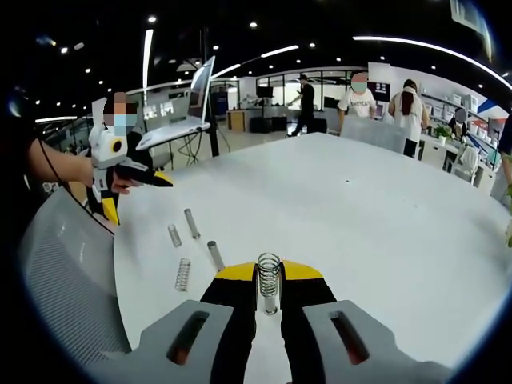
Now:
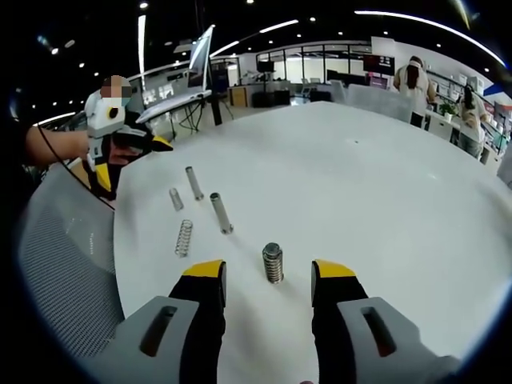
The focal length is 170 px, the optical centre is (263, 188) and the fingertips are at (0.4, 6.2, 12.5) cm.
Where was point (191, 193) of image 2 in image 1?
[189, 231]
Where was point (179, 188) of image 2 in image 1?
[177, 224]
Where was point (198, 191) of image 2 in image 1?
[195, 231]
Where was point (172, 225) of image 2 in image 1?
[171, 259]
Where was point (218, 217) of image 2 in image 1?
[214, 260]
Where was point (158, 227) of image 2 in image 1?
[158, 261]
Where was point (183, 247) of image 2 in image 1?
[182, 283]
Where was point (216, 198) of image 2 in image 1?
[213, 247]
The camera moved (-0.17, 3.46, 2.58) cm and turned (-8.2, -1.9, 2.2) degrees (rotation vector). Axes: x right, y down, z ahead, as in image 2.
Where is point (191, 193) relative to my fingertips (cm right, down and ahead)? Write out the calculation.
Same point in image 1: (189, 231)
Lens distortion: too large to triangulate
Depth by eye ≈ 29.0 cm
Right of the camera ≈ -13.0 cm
Down from the camera ≈ 0.8 cm
From the fingertips = (right, down, depth) - fingertips = (-13.0, 0.8, 29.0) - (0.4, 6.2, 12.5) = (-13.4, -5.4, 16.5) cm
Between the fingers? no
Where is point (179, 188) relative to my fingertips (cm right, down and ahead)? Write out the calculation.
Same point in image 1: (177, 224)
Lens distortion: too large to triangulate
Depth by eye ≈ 30.7 cm
Right of the camera ≈ -16.5 cm
Down from the camera ≈ -0.1 cm
From the fingertips = (right, down, depth) - fingertips = (-16.5, -0.1, 30.7) - (0.4, 6.2, 12.5) = (-16.9, -6.3, 18.2) cm
Between the fingers? no
